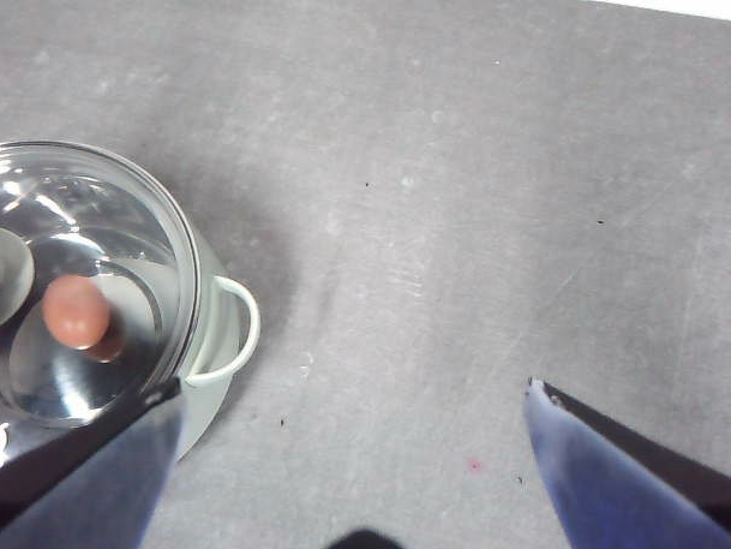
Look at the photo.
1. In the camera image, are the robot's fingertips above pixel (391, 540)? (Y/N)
Y.
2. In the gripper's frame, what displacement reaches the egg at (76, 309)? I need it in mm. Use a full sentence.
In the end effector's own frame, reaching the egg at (76, 309) takes a move of 197 millimetres to the left, 81 millimetres down and 237 millimetres forward.
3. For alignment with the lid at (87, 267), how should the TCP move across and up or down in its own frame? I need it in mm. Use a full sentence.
The alignment correction needed for the lid at (87, 267) in gripper coordinates is 218 millimetres to the left and 73 millimetres down.
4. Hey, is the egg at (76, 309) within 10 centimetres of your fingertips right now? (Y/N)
N.
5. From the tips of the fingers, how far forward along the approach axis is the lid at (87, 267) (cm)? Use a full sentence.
The approach depth from the fingertips to the lid at (87, 267) is about 30.3 centimetres.
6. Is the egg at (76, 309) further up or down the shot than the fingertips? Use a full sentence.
The egg at (76, 309) is further up in the shot.
